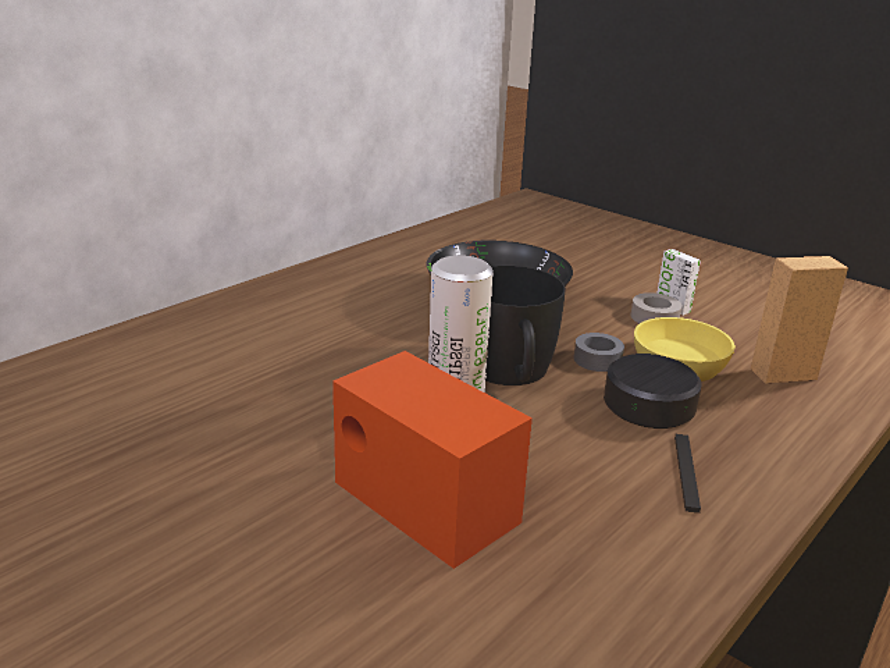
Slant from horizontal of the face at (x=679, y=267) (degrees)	90 degrees
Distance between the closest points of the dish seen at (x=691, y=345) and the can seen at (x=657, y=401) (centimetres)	0.7 centimetres
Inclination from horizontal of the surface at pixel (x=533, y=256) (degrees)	55 degrees
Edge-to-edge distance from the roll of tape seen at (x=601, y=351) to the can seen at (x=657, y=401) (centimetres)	2.6 centimetres
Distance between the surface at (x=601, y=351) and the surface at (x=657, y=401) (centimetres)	11.6 centimetres
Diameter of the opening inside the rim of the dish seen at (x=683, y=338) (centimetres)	9.4 centimetres
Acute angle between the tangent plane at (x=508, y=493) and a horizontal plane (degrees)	90 degrees
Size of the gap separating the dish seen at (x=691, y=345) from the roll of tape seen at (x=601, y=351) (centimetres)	1.1 centimetres
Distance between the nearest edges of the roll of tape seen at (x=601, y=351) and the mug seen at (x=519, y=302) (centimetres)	2.6 centimetres
